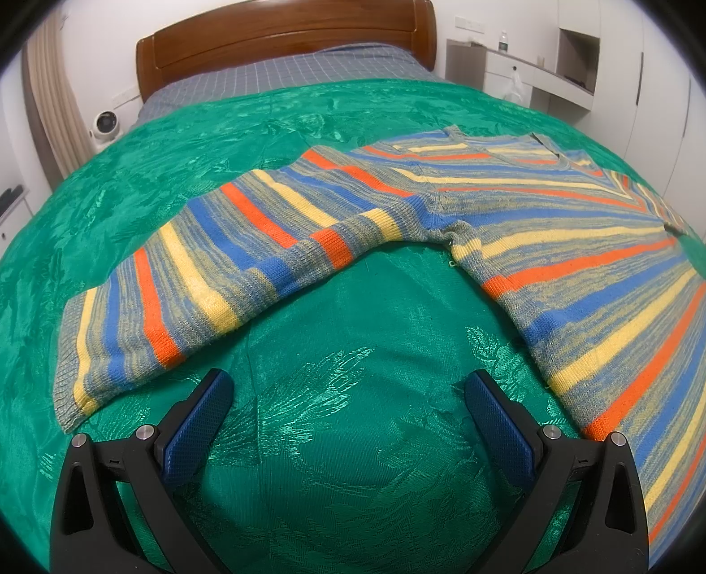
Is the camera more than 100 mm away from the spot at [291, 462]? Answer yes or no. no
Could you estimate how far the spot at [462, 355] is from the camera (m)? roughly 0.095 m
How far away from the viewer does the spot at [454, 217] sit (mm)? roughly 142 mm
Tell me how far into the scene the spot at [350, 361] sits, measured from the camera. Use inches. roughly 3.7 in
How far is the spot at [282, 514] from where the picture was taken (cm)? roughly 5.9 cm
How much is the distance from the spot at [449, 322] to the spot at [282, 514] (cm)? roughly 9.2 cm
